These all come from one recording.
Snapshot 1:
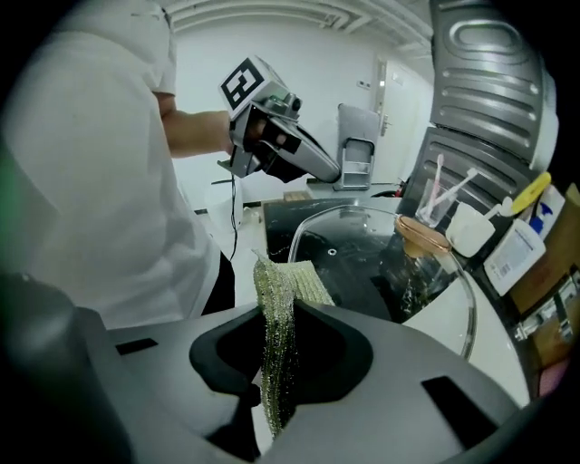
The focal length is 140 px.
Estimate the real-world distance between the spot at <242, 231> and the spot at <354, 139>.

It's about 5.9 feet.

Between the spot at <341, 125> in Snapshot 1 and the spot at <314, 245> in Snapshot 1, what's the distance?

~6.0 feet

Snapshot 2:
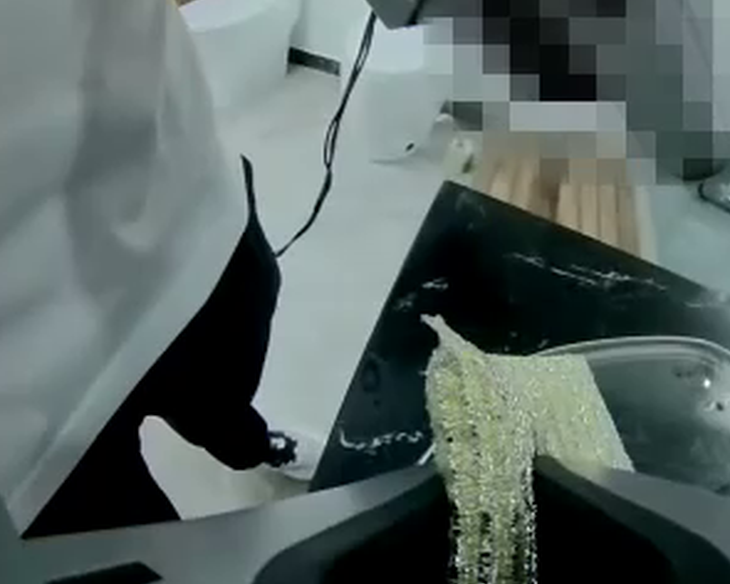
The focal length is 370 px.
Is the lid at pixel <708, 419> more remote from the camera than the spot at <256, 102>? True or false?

False.

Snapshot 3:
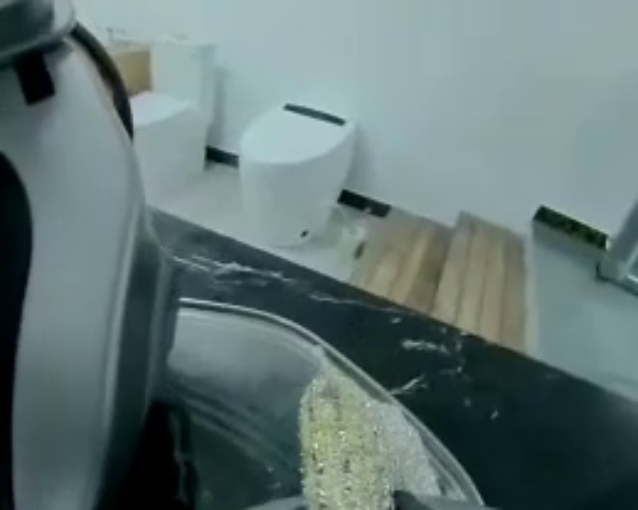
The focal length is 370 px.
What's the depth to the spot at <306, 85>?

5.9 feet from the camera.

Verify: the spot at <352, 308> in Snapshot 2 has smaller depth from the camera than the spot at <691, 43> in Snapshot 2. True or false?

False.

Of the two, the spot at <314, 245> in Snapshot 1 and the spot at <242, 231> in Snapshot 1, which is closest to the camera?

The spot at <314, 245> in Snapshot 1 is nearer the lens.

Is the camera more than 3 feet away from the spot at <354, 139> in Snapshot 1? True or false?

True.

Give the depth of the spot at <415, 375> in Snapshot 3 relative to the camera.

Its depth is about 0.6 feet.

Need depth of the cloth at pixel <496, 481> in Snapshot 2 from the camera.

It's 0.3 feet away.

